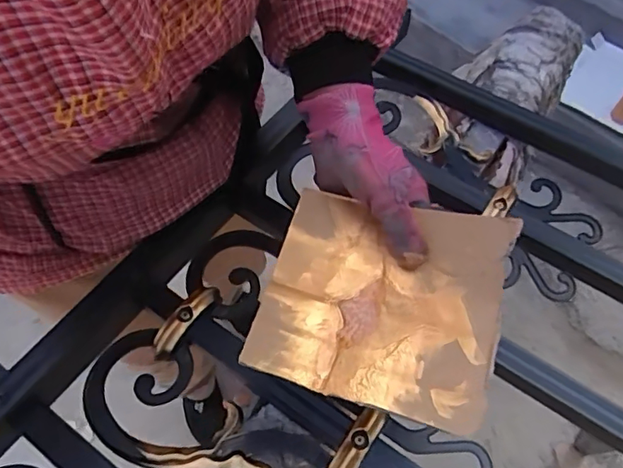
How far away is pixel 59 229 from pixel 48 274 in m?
0.10

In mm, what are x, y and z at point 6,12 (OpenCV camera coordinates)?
(-130, -94, 224)

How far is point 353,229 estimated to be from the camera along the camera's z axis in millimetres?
384

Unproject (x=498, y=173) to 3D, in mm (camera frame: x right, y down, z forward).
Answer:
(209, -67, 592)

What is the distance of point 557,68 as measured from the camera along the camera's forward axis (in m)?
0.66

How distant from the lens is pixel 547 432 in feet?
3.70

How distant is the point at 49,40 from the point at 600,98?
1.37 m

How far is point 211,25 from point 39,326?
3.729ft

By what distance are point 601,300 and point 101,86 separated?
125.1 cm

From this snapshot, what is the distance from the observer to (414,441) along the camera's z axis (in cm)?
43.2

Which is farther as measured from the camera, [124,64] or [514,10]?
[514,10]

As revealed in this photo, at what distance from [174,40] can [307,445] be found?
31.8 cm

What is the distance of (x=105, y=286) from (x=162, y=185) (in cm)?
11.7

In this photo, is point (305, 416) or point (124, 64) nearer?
point (124, 64)

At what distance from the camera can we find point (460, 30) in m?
1.46

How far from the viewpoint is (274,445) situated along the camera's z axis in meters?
0.43

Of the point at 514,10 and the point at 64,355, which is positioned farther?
the point at 514,10

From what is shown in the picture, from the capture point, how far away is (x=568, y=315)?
123.5cm

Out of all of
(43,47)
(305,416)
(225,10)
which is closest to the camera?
(43,47)

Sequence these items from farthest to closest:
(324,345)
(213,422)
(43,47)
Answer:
1. (213,422)
2. (324,345)
3. (43,47)

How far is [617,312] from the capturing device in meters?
1.21

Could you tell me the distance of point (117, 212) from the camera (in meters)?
0.44

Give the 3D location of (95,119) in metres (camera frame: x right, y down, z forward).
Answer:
(-0.116, -0.061, 0.284)
